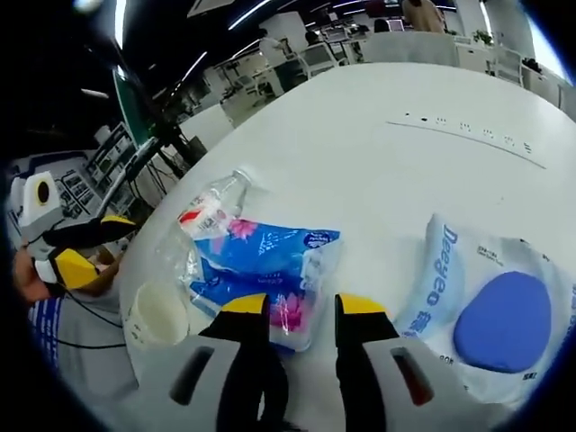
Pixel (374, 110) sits 30 cm from the camera.
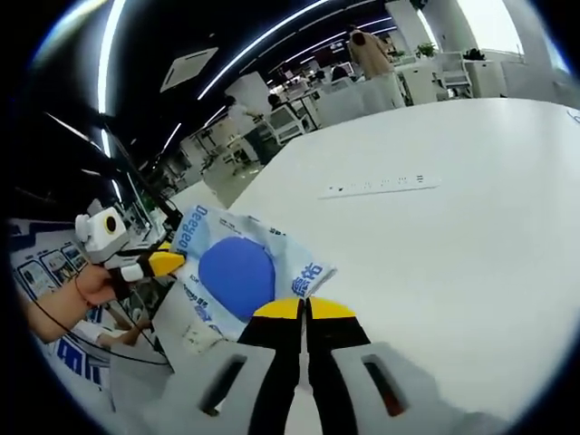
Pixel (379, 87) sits 80 cm from the camera.
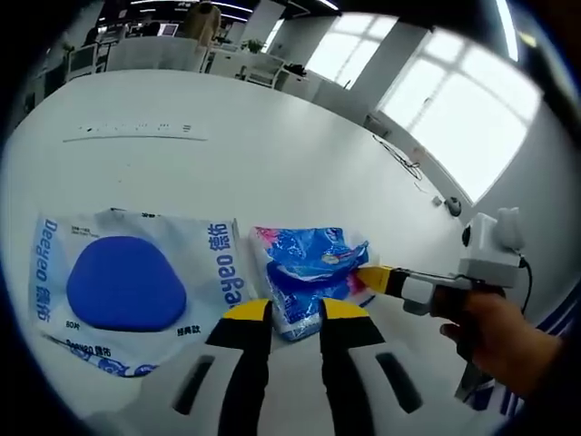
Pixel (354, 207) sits 33 cm from the camera.
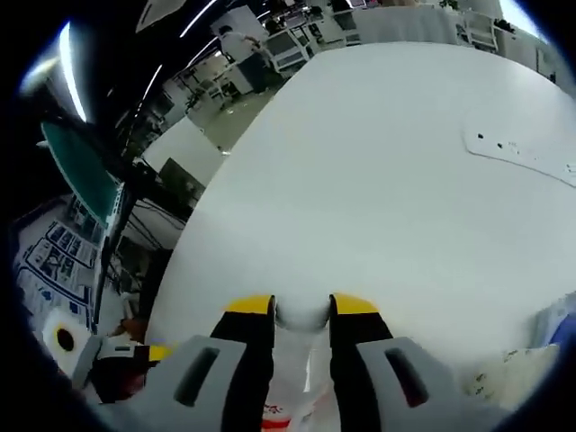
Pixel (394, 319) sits 13 cm from the camera.
